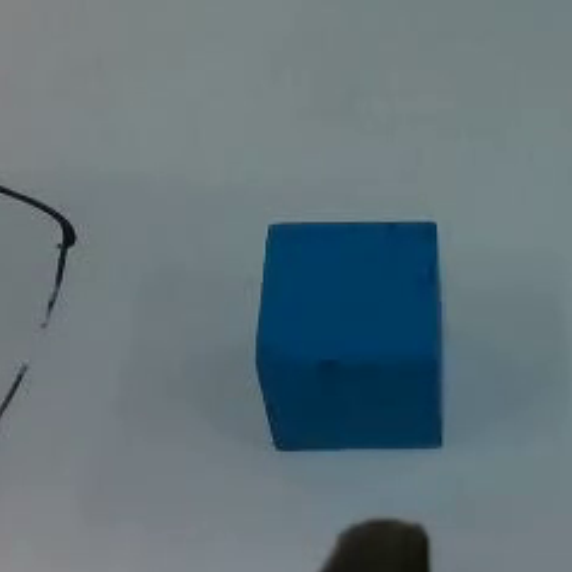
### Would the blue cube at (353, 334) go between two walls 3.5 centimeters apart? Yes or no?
no

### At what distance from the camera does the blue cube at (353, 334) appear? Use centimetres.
39.3

